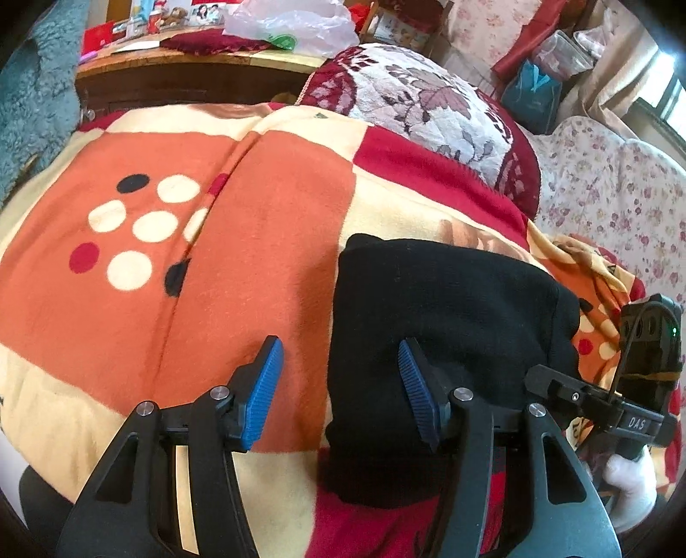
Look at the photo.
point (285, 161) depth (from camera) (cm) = 19.8
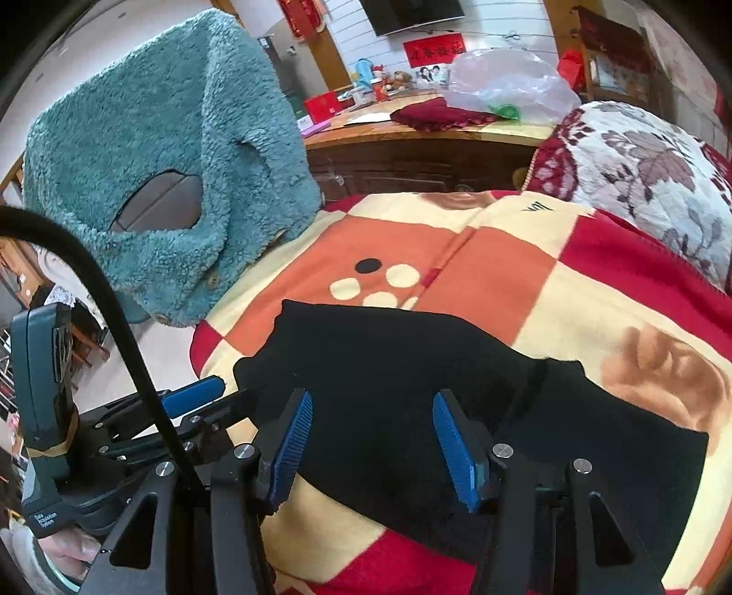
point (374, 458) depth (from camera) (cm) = 16.7
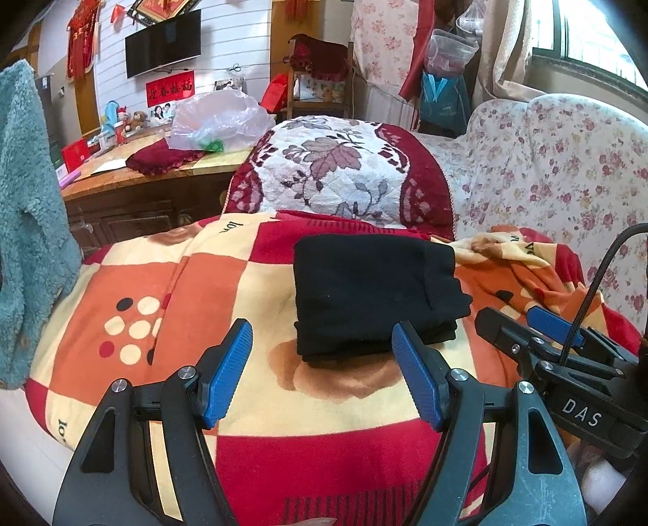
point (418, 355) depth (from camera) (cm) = 8.6
